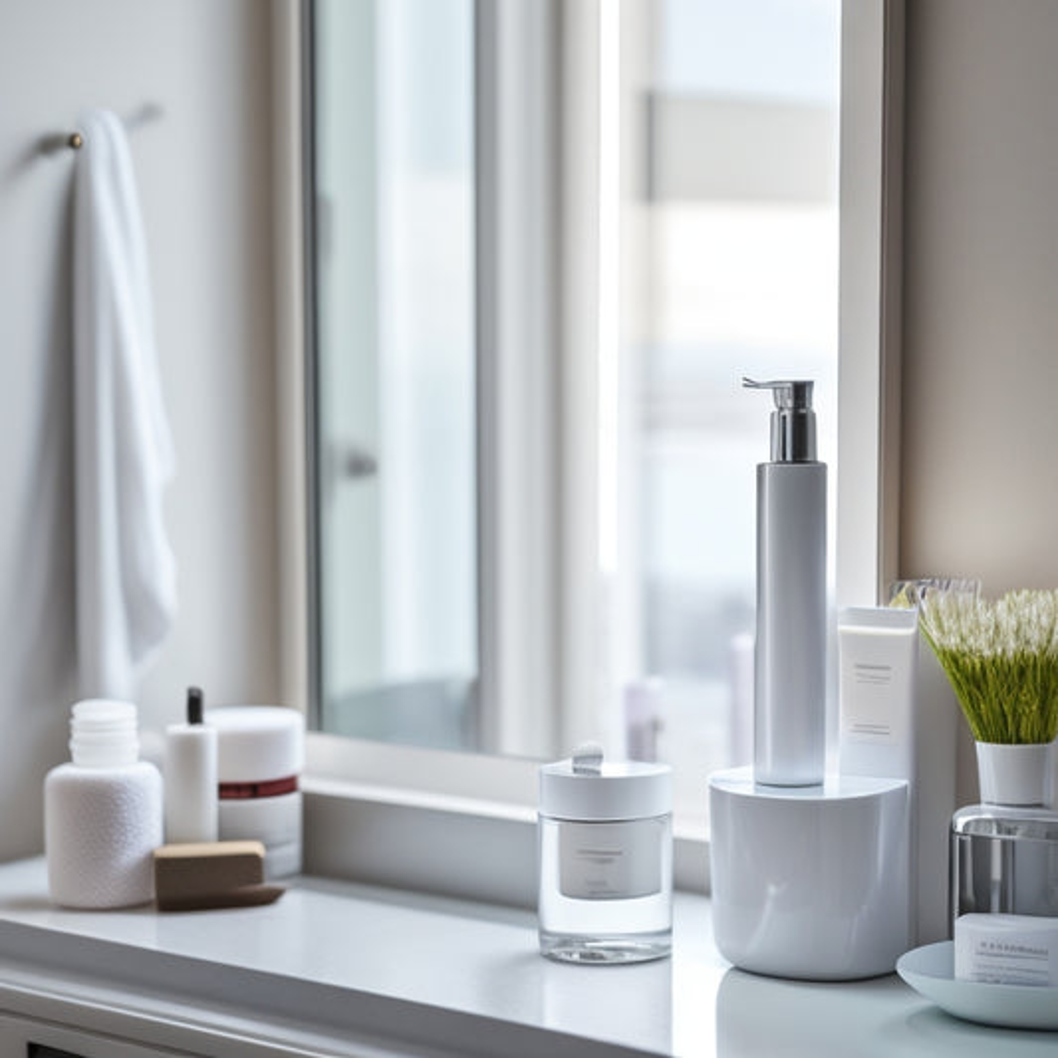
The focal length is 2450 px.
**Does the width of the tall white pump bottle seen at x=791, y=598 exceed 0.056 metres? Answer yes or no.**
No

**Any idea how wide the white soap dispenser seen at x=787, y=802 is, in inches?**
3.8

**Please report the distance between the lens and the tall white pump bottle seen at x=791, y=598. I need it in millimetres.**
1248

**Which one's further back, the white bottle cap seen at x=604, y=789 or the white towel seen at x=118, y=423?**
white towel

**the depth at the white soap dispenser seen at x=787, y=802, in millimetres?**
1215

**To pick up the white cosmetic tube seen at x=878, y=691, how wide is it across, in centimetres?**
3.8

